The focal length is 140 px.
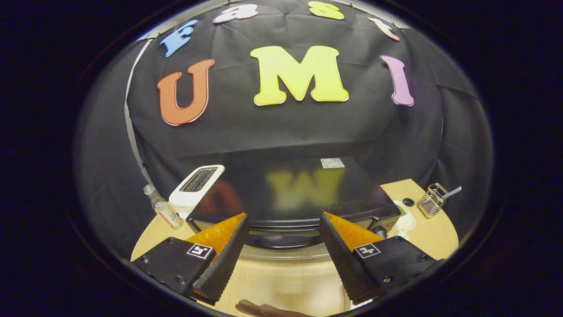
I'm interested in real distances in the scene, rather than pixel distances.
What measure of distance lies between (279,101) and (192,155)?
1.553 ft

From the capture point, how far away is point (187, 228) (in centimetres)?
27.4

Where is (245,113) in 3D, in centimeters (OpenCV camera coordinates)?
(-15.3, -20.9, 50.3)

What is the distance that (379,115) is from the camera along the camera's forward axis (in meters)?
0.51

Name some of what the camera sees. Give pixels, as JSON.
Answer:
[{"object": "oven", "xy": [290, 198]}]

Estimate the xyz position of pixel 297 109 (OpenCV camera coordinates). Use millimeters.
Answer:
(47, -222, 505)

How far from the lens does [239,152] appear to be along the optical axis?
0.56m

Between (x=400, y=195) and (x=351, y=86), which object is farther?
(x=351, y=86)

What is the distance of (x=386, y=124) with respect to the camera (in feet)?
1.73

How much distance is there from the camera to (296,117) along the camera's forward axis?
518 millimetres

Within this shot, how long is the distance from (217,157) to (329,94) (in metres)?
0.56

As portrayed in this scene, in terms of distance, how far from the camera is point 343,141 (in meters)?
0.56

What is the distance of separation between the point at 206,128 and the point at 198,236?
55.4 centimetres

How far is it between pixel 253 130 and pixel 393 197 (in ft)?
1.85

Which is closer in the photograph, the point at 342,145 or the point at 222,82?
the point at 222,82

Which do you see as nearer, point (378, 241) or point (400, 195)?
point (378, 241)

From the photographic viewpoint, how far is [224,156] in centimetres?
56.8

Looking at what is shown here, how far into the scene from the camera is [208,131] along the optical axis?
520 mm
